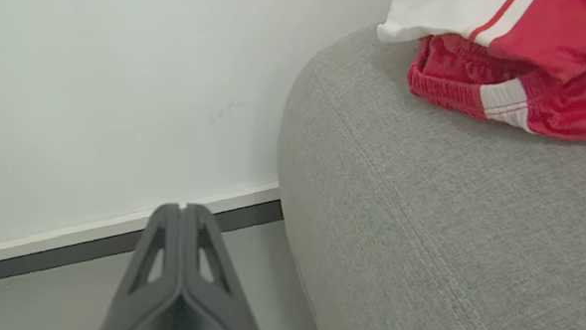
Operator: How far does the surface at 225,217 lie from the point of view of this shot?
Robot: 73.5 centimetres
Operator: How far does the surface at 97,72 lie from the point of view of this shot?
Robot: 57.2 centimetres
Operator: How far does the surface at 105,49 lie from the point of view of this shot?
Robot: 56.0 centimetres
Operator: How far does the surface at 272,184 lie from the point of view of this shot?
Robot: 73.5 centimetres
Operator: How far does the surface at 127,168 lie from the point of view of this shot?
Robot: 66.0 centimetres
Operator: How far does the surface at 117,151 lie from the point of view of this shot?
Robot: 64.1 centimetres
